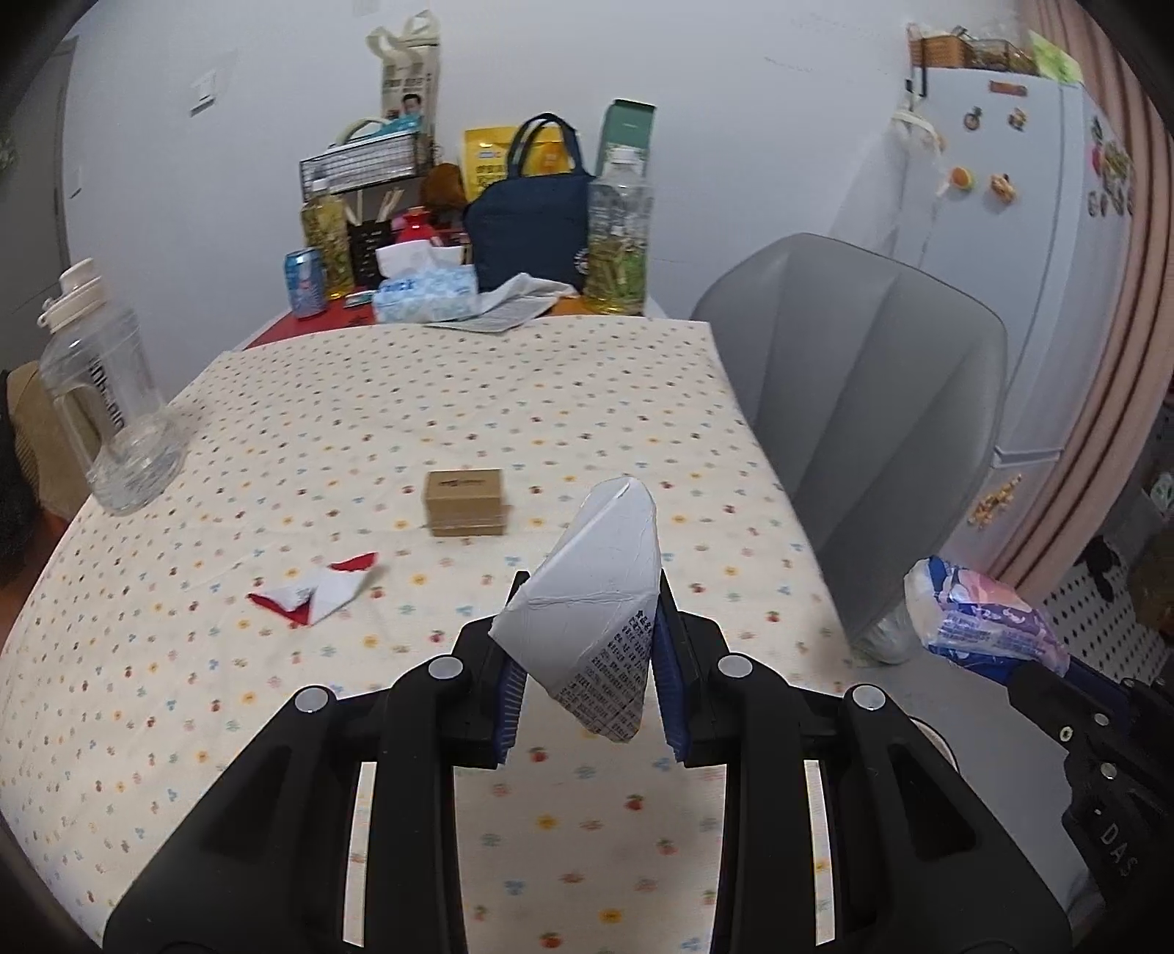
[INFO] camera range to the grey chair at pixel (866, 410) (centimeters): 50.0
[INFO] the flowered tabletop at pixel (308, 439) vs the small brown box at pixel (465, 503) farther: flowered tabletop
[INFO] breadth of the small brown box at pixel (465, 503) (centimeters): 4.8
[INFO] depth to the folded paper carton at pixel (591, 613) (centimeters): 9.1
